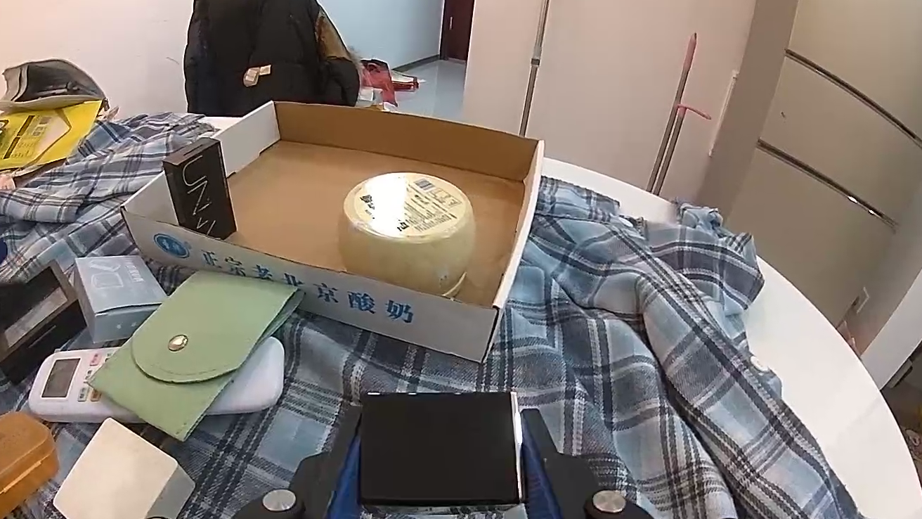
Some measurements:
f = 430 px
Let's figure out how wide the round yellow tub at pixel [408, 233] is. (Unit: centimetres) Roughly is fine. 6 cm
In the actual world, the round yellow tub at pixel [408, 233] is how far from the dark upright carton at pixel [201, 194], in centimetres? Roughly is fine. 14 cm
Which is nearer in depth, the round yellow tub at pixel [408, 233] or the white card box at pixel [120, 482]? the white card box
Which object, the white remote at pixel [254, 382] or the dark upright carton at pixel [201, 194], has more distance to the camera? the dark upright carton
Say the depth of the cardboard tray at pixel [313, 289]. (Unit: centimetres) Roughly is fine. 20 cm
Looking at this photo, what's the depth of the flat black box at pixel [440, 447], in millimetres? 104 mm
